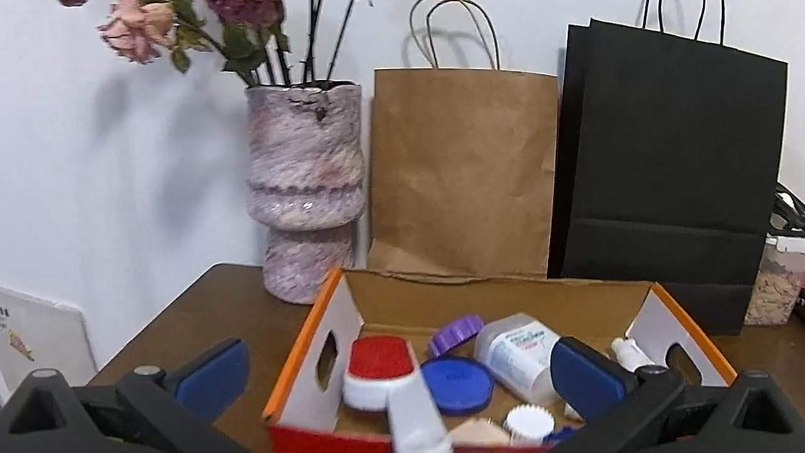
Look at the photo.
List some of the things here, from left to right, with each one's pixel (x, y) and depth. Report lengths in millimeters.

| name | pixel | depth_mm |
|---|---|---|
| marbled flower vase | [306, 179] | 456 |
| purple bottle cap | [455, 334] | 392 |
| blue round lid | [457, 386] | 371 |
| white plastic bottle | [516, 349] | 370 |
| white bottle cap | [527, 424] | 315 |

